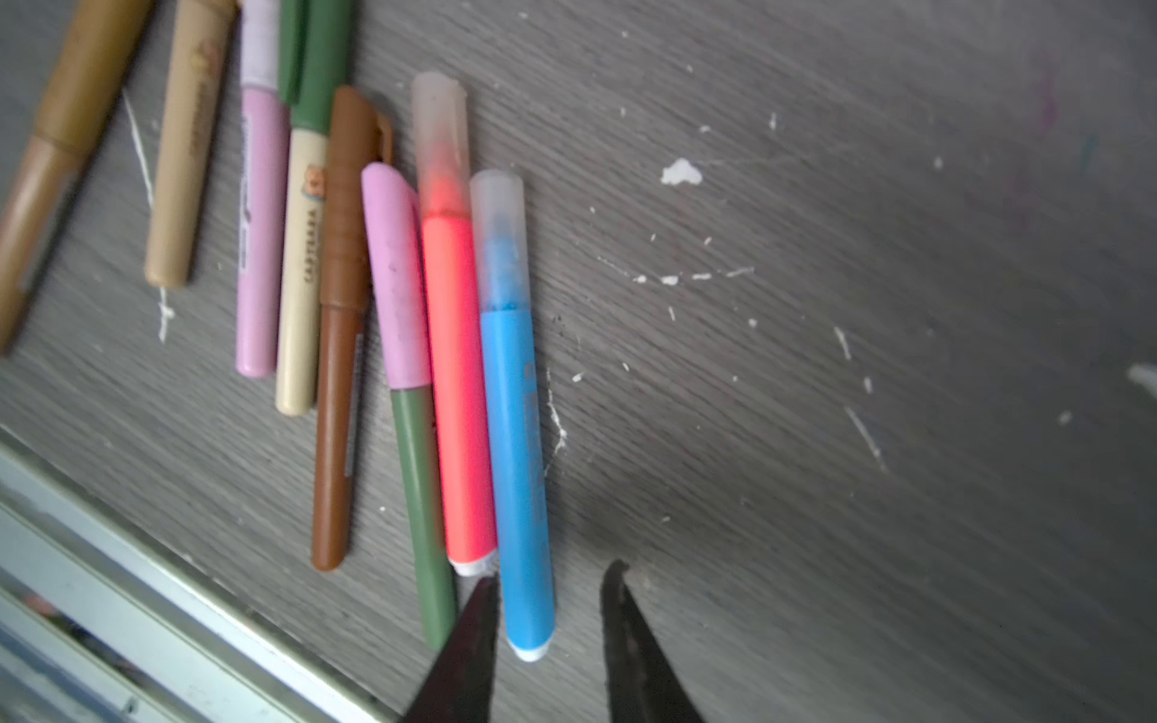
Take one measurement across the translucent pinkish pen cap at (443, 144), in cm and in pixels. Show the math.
True span ≈ 1.4 cm
Opposite edges: (415, 146), (467, 143)
Span in the image = sqrt((467 - 415)^2 + (146 - 143)^2) = 52 px
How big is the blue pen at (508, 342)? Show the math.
True span ≈ 13.3 cm
Opposite edges: (495, 169), (532, 661)
Span in the image = sqrt((532 - 495)^2 + (661 - 169)^2) = 493 px
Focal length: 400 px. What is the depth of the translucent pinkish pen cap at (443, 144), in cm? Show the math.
Depth = focal length * true span / span in the image = 400 * 1.4 / 52 = 10.8 cm
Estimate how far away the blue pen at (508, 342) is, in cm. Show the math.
Depth = focal length * true span / span in the image = 400 * 13.3 / 493 = 10.8 cm
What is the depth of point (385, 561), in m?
0.138
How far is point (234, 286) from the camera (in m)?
0.135
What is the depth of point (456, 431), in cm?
11.7
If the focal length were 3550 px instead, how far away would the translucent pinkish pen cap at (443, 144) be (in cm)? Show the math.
Depth = focal length * true span / span in the image = 3550 * 1.4 / 52 = 95.6 cm
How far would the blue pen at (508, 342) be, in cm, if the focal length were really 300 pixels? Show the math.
Depth = focal length * true span / span in the image = 300 * 13.3 / 493 = 8.1 cm
